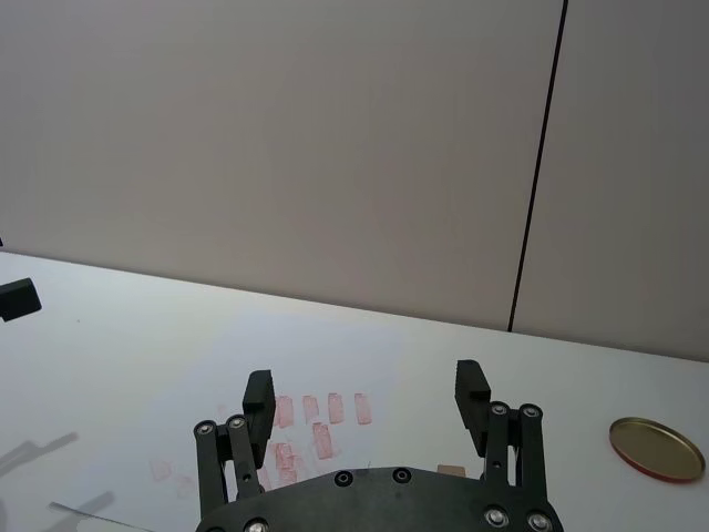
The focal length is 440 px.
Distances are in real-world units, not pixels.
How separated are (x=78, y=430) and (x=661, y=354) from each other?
23.95 inches

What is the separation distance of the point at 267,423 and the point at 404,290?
0.422 meters

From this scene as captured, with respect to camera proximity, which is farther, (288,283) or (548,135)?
(288,283)

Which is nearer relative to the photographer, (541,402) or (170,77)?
(541,402)

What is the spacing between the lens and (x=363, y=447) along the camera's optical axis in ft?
1.195

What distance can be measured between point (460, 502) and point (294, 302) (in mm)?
501

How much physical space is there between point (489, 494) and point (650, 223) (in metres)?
0.460

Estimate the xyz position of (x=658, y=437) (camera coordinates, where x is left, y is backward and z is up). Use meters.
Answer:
(-0.269, -0.380, -0.151)

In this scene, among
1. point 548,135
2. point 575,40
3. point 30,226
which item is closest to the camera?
point 575,40

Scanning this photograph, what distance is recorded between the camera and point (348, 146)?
50.6 centimetres

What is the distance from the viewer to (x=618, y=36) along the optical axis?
395mm

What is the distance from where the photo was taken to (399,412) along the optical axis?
0.404 m

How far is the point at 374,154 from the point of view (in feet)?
1.642

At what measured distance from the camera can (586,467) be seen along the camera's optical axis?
35.3 cm

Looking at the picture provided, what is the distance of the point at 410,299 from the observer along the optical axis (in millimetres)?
562

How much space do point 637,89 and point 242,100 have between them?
416 millimetres

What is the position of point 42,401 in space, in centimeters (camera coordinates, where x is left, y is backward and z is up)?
(28.9, -40.2, -12.6)

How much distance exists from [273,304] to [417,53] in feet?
1.135

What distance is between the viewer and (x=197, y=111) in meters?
0.538

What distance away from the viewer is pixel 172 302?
58.6 cm

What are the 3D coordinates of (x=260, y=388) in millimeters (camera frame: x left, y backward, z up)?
(32, -152, -43)

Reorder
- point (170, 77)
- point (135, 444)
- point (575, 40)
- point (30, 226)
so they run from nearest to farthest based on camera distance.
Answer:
point (135, 444) → point (575, 40) → point (170, 77) → point (30, 226)

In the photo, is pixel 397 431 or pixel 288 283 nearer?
pixel 397 431
